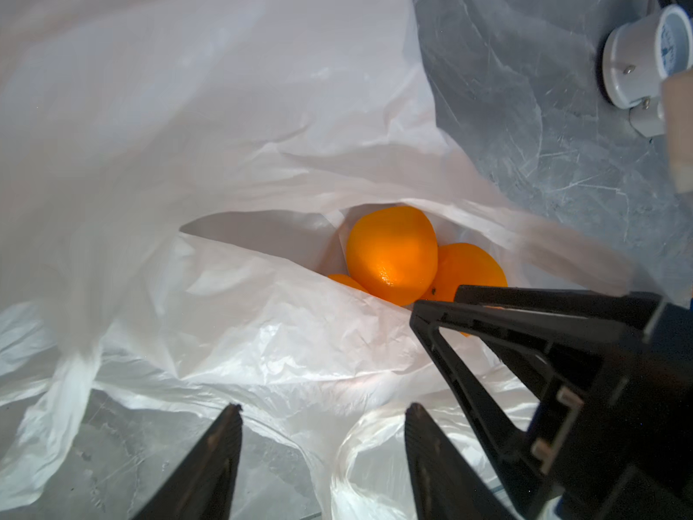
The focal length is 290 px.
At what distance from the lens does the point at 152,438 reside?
0.216 m

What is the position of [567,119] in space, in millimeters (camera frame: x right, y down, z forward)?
(253, -152, 355)

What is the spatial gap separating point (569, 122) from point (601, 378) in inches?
14.99

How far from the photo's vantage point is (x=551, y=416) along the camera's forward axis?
9.8cm

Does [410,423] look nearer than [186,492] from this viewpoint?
No

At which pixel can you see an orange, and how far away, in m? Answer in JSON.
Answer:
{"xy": [391, 251], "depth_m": 0.224}

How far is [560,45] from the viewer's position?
337mm

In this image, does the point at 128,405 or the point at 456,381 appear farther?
the point at 128,405

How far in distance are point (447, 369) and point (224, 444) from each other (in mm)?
97

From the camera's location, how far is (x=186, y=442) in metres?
0.227

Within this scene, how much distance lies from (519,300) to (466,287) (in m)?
0.027

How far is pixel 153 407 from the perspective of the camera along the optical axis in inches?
8.24

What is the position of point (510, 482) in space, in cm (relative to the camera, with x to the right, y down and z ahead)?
(5.6, 7.2, 10.6)

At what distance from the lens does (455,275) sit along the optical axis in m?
0.249

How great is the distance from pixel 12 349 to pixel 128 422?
8.7cm

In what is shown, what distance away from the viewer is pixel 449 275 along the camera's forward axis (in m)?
0.250

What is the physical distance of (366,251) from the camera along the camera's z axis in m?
0.229

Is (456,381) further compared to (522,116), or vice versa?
(522,116)
